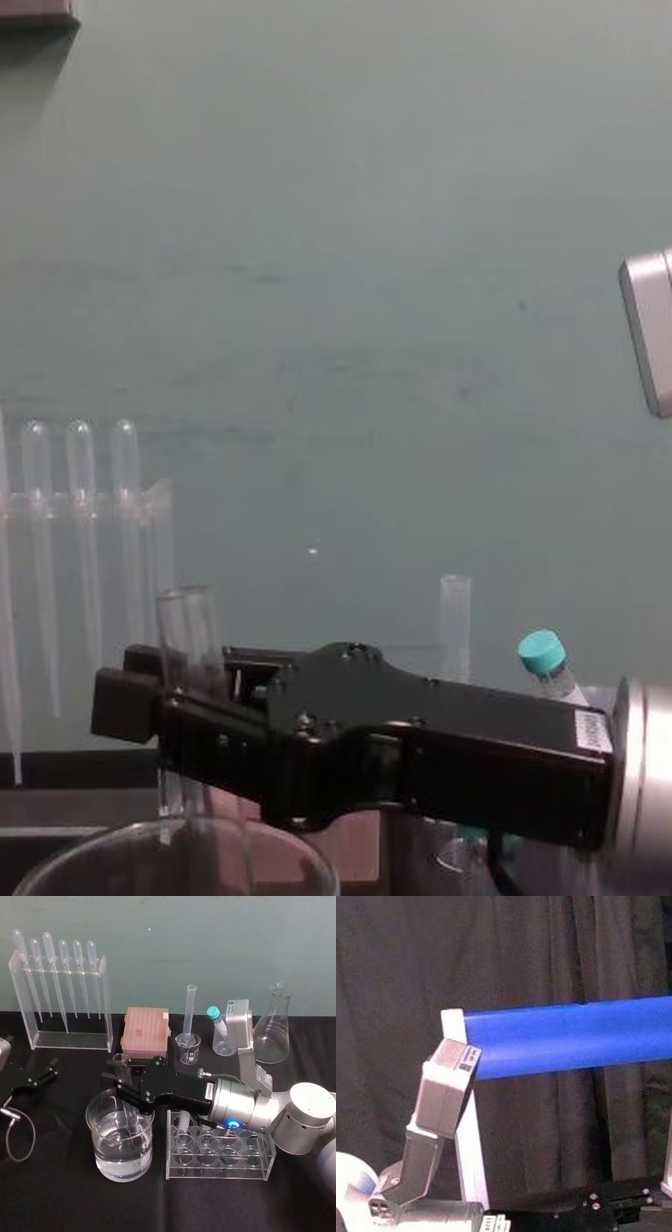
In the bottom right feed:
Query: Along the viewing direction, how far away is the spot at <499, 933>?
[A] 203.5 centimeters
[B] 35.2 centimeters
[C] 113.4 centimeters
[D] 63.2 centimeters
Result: C
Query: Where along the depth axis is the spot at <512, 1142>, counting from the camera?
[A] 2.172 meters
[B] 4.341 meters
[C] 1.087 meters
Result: C
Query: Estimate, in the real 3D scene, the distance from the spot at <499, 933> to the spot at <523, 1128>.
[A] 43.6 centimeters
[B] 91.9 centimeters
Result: A
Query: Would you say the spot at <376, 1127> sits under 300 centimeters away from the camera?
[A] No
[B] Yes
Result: B
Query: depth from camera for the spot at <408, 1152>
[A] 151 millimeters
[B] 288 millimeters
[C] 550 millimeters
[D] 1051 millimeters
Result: B
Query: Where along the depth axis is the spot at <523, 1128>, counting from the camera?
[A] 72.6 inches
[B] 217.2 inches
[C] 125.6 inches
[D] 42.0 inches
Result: D
